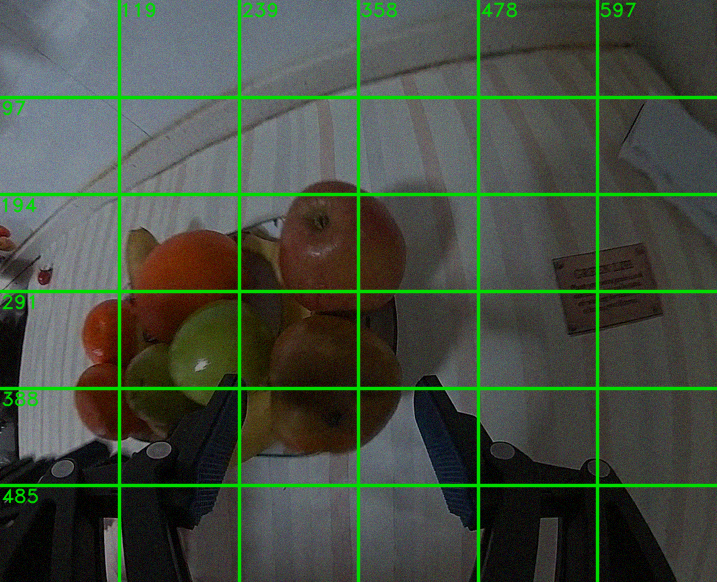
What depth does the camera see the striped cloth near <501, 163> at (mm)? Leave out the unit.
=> 218
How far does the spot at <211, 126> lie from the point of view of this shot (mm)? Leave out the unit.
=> 309
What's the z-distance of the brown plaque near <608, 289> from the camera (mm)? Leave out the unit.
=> 172
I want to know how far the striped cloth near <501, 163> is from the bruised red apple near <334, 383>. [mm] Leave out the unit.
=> 189
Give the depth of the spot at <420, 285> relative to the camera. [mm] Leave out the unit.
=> 213
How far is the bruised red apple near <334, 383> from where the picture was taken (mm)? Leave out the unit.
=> 123
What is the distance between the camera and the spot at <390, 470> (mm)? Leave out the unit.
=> 184
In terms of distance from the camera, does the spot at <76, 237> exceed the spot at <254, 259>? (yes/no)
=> Yes
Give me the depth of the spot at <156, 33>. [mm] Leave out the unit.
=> 199
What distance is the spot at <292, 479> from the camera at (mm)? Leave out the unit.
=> 199
